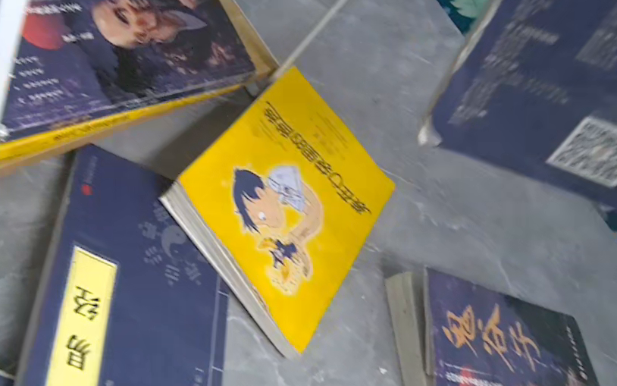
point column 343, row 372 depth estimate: 40.8 centimeters
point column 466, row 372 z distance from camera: 45.8 centimeters
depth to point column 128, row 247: 31.8 centimeters
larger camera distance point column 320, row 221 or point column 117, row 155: point column 320, row 221
